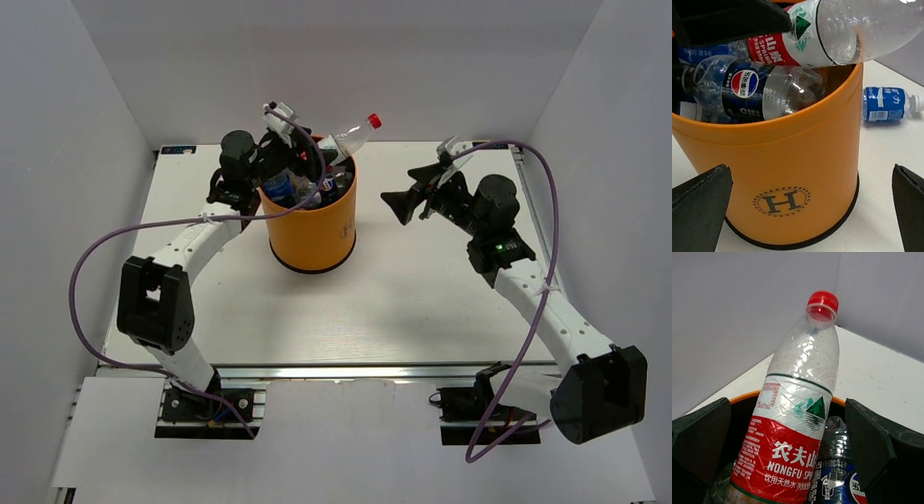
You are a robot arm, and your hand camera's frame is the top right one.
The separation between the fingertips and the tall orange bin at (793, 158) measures 119 millimeters.
